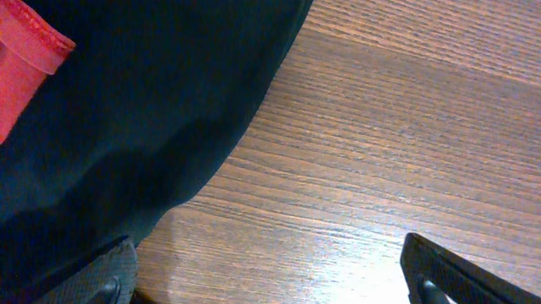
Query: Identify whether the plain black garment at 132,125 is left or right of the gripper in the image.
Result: left
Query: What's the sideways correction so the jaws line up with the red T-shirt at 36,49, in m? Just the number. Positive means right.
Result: -0.087
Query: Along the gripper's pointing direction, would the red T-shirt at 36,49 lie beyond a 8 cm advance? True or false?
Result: false
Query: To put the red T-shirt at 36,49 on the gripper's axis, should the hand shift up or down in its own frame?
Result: up
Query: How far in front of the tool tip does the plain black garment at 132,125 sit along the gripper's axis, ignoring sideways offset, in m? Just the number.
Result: 0.048
